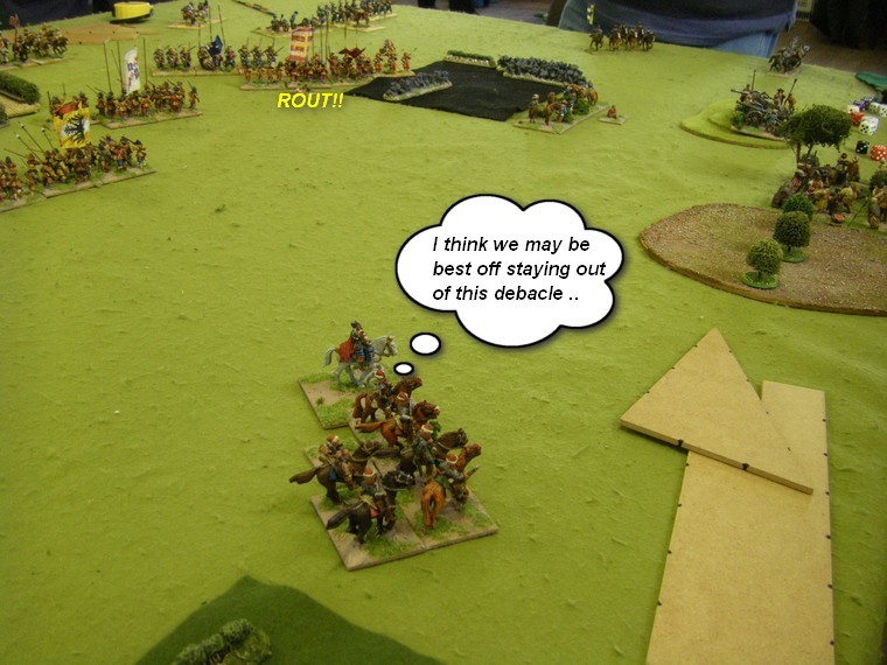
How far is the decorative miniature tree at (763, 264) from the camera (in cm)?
51.3
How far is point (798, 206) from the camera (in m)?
0.564
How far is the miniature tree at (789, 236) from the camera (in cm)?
54.4
